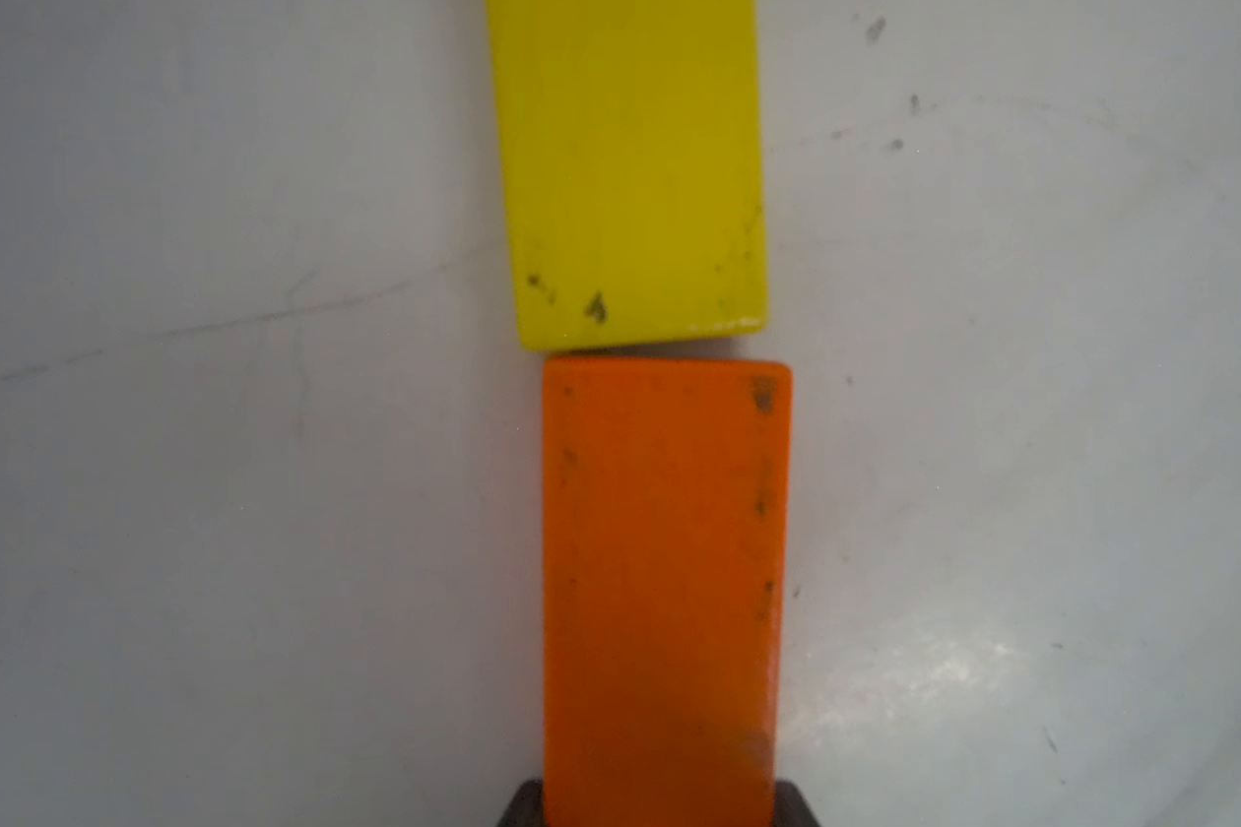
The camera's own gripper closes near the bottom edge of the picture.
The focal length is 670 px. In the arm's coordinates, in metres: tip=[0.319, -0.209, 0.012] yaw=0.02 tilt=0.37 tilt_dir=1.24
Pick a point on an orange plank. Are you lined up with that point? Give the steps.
Orange plank: pixel (658, 589)
Spot straight below the gripper: (658, 822)
Error right in the picture ≈ -0.001 m
Error up in the picture ≈ 0.038 m
Picture right, in the arm's axes = (cos(yaw), sin(yaw)) = (cos(0.02), sin(0.02)) = (1.000, 0.020)
Picture up, in the arm's axes = (-sin(yaw), cos(yaw)) = (-0.020, 1.000)
Move = error right × picture right + error up × picture up = -0.001 × (1.000, 0.020) + 0.038 × (-0.020, 1.000) = (-0.002, 0.038) m
New position = tip + move = (0.319, -0.209) + (-0.002, 0.038) = (0.317, -0.171) m
Length of the move = √((-0.002)² + 0.038²) = 0.038 m
Lined up (within 0.02 m)? 0.038 ≥ 0.02, so no
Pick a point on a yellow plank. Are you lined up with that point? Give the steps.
Yellow plank: pixel (628, 106)
Spot straight below the gripper: (658, 822)
Error right in the picture ≈ -0.004 m
Error up in the picture ≈ 0.087 m
Picture right, in the arm's axes = (cos(yaw), sin(yaw)) = (cos(0.02), sin(0.02)) = (1.000, 0.020)
Picture up, in the arm's axes = (-sin(yaw), cos(yaw)) = (-0.020, 1.000)
Move = error right × picture right + error up × picture up = -0.004 × (1.000, 0.020) + 0.087 × (-0.020, 1.000) = (-0.006, 0.087) m
New position = tip + move = (0.319, -0.209) + (-0.006, 0.087) = (0.313, -0.122) m
Length of the move = √((-0.006)² + 0.087²) = 0.087 m
Lined up (within 0.02 m)? 0.087 ≥ 0.02, so no
